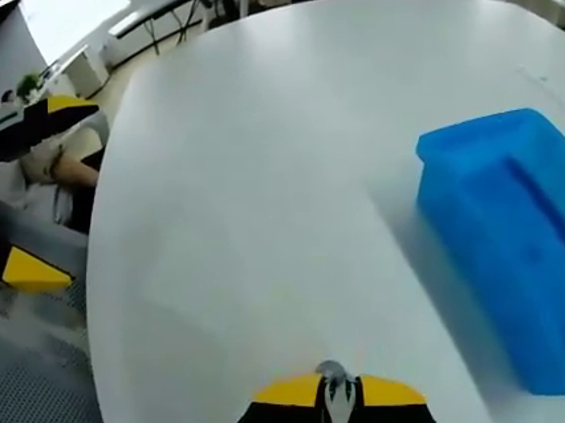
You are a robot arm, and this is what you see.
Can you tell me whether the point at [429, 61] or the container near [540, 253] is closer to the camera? container near [540, 253]
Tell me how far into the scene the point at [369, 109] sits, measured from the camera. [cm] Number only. 24.0
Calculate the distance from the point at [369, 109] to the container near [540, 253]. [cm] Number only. 19.0
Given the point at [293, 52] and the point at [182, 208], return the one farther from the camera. point at [293, 52]
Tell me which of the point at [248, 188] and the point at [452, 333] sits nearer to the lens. point at [452, 333]
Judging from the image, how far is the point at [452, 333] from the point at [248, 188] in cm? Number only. 17.3
